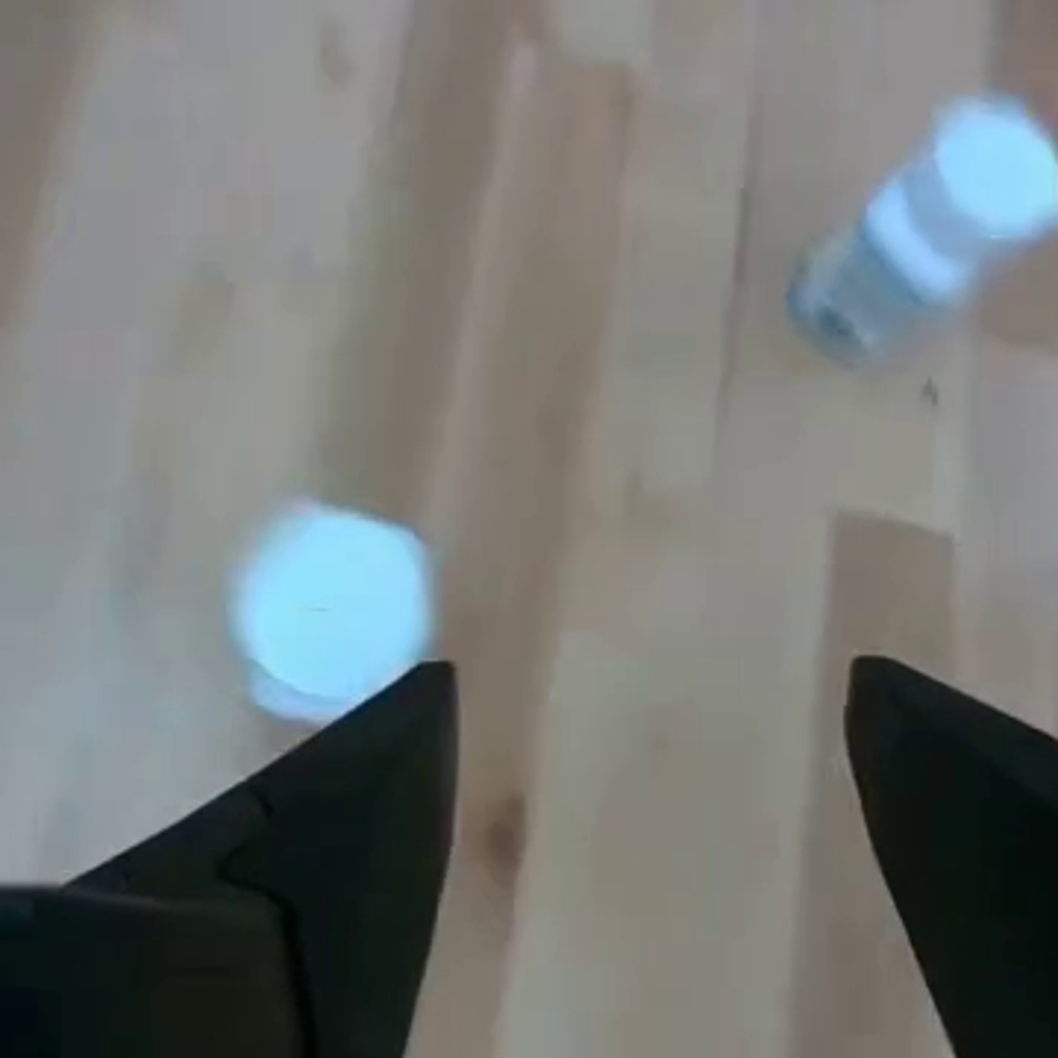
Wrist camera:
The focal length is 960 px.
The white bottle seen at x=971, y=204 — how long is it? No need to be exact. Answer: 91 mm
What does the white bottle seen at x=971, y=204 measure across? No need to be exact. Answer: 39 mm
What's nearer the camera in this picture, the white cap seen at x=330, y=592 or the white bottle seen at x=971, y=204? Answer: The white cap
